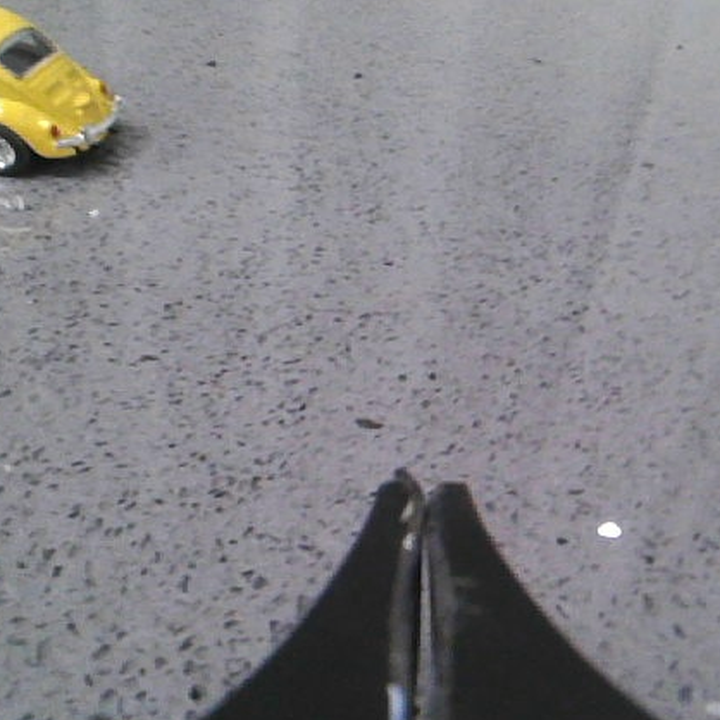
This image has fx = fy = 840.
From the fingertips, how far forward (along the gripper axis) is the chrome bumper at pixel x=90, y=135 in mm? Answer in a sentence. It's 165 millimetres.
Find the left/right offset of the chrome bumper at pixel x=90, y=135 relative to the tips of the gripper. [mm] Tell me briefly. Roughly 100 millimetres to the left.
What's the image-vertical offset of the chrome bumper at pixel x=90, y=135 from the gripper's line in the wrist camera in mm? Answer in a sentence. You need 30 millimetres up.
